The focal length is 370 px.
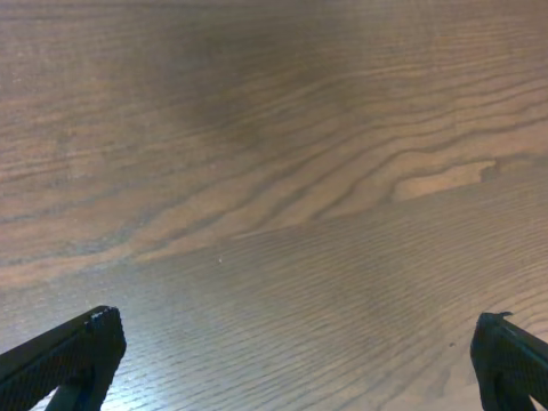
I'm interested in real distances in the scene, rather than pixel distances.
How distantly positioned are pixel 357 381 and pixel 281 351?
0.073m

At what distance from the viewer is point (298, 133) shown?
32.0cm

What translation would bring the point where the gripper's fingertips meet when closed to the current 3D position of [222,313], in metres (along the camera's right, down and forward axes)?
(-0.045, 0.050, 0.198)

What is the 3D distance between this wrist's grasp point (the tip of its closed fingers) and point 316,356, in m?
0.231

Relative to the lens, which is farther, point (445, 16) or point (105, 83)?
point (445, 16)

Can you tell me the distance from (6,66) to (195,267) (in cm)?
20.2

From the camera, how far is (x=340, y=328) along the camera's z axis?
1.021ft

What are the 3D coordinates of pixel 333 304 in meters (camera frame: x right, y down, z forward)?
(0.051, 0.084, 0.312)

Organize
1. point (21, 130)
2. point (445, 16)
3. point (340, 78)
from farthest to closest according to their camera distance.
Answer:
point (445, 16) → point (340, 78) → point (21, 130)

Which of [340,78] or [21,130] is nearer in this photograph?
[21,130]

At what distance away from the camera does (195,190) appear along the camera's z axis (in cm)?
29.8

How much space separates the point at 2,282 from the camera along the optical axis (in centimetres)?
26.5

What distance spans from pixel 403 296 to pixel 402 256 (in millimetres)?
35

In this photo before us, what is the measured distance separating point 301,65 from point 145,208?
0.592 feet

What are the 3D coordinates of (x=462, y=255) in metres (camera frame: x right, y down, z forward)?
(0.180, 0.047, 0.342)

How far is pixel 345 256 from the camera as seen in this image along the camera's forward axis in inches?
12.51

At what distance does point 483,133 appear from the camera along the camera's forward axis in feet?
1.179

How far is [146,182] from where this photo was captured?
0.291 metres

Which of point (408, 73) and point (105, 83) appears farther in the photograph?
point (408, 73)

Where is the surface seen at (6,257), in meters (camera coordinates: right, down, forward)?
(-0.187, 0.036, 0.267)

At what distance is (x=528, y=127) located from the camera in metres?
0.372

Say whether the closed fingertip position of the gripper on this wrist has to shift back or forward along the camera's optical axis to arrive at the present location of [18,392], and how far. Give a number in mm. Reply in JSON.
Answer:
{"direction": "back", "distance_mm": 30}

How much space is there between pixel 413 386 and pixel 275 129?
255 millimetres

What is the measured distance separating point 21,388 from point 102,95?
0.879 feet

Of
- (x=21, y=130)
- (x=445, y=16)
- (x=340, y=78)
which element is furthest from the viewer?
(x=445, y=16)

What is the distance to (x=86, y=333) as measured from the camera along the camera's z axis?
0.272ft

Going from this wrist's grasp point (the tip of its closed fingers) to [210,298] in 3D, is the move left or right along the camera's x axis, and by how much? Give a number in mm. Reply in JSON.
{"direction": "left", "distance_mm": 54}
